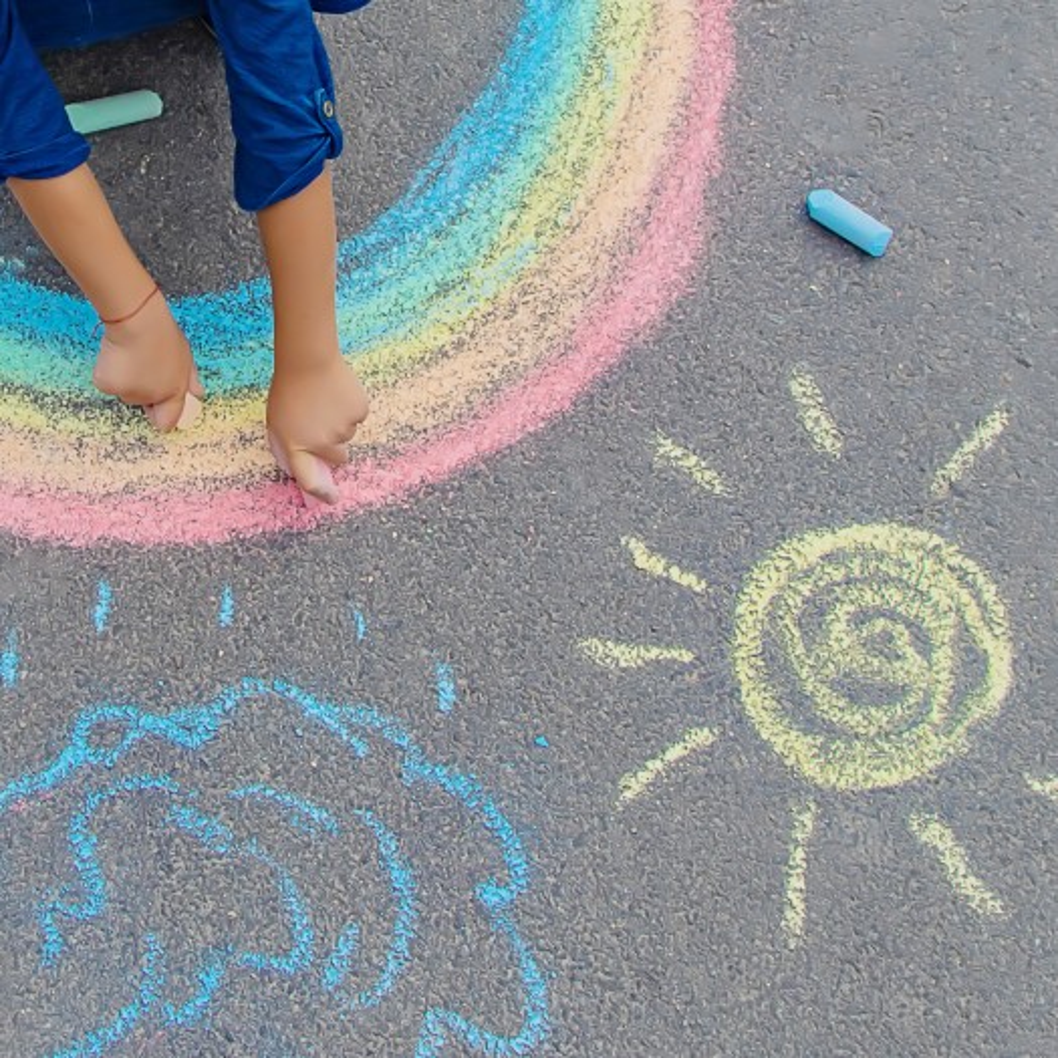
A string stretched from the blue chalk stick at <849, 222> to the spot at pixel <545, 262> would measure 25 cm.
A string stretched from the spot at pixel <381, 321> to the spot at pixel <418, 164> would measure 14 cm.
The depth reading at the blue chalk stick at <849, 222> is 152 cm.
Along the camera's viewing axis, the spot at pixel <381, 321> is 152 cm out.
